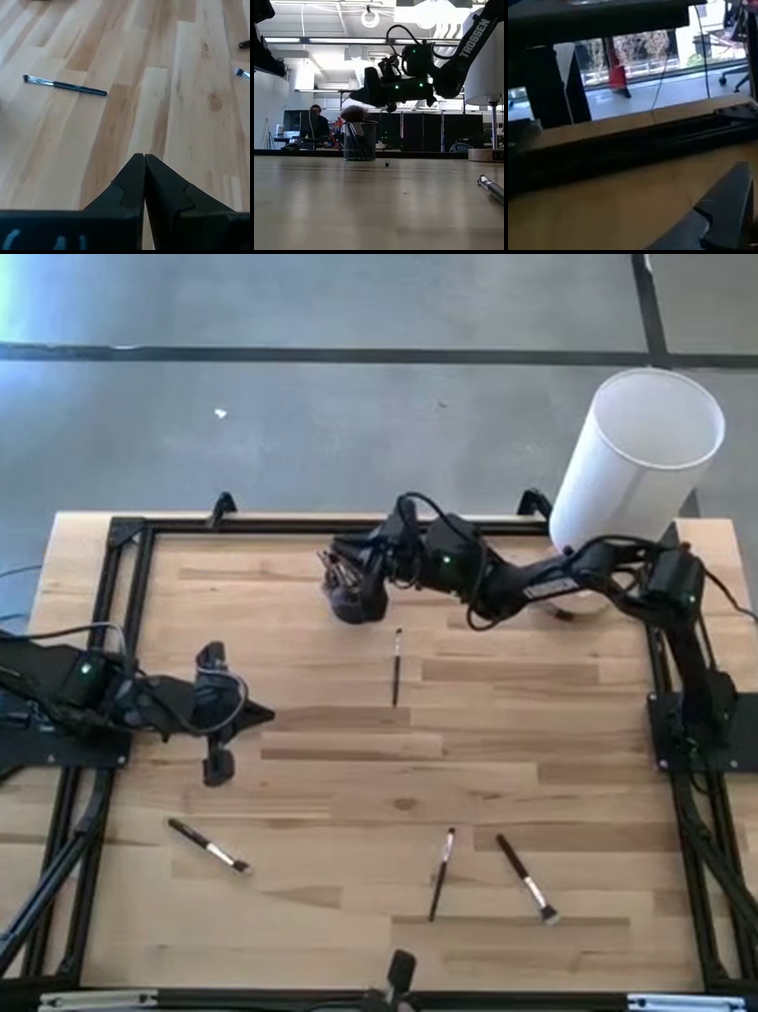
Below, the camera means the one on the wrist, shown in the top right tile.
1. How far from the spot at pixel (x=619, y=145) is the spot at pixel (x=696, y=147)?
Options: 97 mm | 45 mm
97 mm
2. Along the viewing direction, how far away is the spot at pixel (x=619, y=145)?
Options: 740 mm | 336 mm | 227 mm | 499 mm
499 mm
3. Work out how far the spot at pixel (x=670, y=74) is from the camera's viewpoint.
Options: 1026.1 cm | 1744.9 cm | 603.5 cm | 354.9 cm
354.9 cm
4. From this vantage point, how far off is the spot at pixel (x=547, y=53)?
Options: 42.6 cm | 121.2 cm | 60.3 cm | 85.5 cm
85.5 cm
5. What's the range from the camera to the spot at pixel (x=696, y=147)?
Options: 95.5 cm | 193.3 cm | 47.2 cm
47.2 cm
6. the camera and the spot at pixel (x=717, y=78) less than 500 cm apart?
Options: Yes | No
Yes
